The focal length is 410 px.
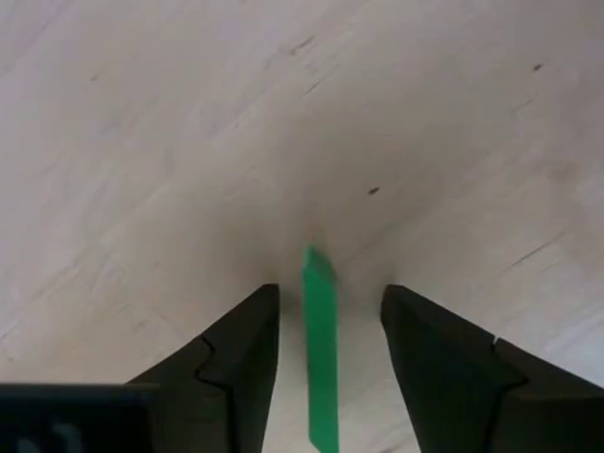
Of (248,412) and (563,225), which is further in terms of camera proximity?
(563,225)

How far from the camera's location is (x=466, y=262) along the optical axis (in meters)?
0.106

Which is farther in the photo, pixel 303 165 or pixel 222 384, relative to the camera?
pixel 303 165

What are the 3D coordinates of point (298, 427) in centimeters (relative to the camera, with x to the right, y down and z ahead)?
(-0.1, 5.7, 11.4)

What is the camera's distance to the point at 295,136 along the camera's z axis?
0.099 m

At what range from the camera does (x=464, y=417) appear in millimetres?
63

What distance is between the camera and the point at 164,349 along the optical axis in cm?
10.9

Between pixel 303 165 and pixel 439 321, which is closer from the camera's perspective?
pixel 439 321

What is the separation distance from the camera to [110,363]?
0.359 feet

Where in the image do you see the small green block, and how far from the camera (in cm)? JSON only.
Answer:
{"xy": [320, 355], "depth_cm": 10.8}

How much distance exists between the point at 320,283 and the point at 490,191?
0.048m

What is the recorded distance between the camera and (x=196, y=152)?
3.92 inches

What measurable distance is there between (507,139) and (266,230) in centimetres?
6.3

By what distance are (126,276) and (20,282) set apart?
29mm

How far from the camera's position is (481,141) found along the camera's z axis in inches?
3.94

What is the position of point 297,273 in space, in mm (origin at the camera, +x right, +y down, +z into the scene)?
(-1, 12, 106)

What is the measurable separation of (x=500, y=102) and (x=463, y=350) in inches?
2.45

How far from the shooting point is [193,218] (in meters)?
0.103
